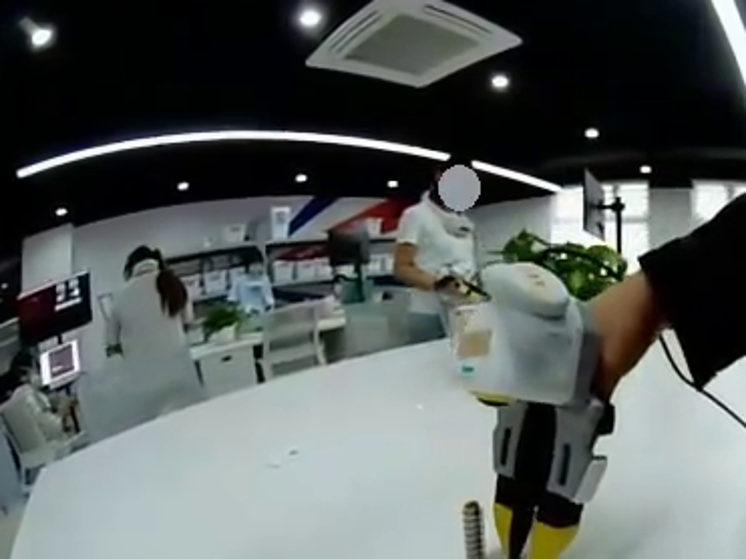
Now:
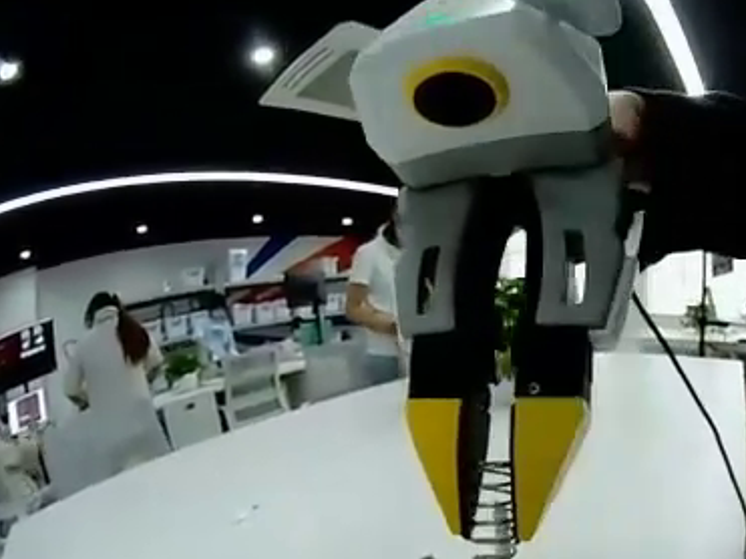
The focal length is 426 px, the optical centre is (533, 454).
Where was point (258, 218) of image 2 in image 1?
[302, 177]
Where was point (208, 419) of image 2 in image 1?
[244, 371]
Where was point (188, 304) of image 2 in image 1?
[227, 260]
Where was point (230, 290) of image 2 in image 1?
[271, 247]
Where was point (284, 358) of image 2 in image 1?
[323, 315]
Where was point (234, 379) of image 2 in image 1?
[272, 333]
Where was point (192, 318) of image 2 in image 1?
[231, 274]
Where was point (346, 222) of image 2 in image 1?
[392, 184]
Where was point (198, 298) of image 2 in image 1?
[238, 254]
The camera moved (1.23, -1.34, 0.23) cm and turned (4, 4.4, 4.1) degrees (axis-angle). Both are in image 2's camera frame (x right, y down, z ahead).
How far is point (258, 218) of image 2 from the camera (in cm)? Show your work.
Match in image 1: (302, 177)
Lens distortion: too large to triangulate
Estimated depth ≈ 424.9 cm
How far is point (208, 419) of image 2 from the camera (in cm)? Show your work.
Match in image 1: (244, 371)
Lens distortion: too large to triangulate
Estimated depth ≈ 225.2 cm
